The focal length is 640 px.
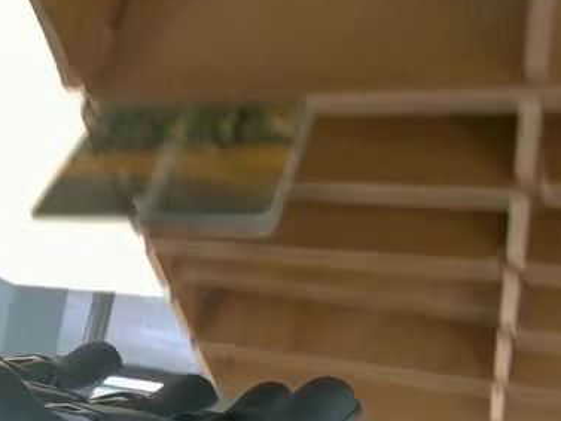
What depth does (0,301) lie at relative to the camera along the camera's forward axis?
1.445 meters

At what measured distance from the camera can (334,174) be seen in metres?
0.151

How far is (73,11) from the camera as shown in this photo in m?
0.143

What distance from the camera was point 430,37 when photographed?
133 mm

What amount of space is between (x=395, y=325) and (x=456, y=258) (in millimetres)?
50

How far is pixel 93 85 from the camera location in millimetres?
151

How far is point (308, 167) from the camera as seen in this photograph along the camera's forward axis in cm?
15.4

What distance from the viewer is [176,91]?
0.144 metres

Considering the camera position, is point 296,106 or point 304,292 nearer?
point 296,106

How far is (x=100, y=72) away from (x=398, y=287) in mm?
98

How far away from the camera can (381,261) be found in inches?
6.56

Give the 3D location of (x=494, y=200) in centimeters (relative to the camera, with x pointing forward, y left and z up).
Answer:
(14.3, -4.5, 0.2)

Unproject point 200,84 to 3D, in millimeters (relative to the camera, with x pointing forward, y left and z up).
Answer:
(143, 18, 28)

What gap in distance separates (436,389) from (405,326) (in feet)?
0.095

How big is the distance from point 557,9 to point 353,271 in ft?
0.278

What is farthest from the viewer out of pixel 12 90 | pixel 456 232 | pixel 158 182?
pixel 12 90

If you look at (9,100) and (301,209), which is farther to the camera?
(9,100)
